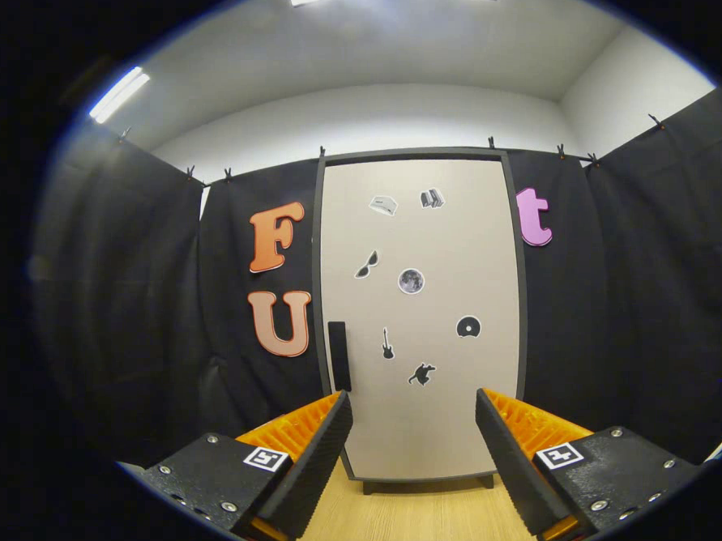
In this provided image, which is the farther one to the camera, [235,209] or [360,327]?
[235,209]

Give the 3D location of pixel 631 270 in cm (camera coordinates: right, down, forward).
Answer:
(93.6, -1.8, 56.8)

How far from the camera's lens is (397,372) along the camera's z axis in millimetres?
391

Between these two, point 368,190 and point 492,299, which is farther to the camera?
point 368,190

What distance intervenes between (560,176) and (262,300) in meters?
1.336

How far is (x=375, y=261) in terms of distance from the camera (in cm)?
41.5

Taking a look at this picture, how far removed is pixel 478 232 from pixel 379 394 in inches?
13.54

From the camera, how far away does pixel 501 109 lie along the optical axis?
1.139m

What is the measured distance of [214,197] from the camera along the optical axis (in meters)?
1.104

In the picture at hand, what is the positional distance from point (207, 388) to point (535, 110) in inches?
96.94

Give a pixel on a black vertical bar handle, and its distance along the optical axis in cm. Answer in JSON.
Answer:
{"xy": [339, 356], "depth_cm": 39.8}

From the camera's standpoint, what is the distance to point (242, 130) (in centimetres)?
130.6

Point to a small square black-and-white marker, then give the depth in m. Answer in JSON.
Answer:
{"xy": [266, 458], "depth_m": 0.067}

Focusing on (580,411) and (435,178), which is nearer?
(435,178)

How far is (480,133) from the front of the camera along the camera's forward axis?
1118 mm

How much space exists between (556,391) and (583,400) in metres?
0.168

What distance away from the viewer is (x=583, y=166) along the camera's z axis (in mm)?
779

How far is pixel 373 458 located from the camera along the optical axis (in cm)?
39.6

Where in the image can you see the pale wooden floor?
(409, 520)

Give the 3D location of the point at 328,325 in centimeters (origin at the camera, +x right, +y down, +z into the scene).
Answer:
(-5.4, 9.8, 41.1)
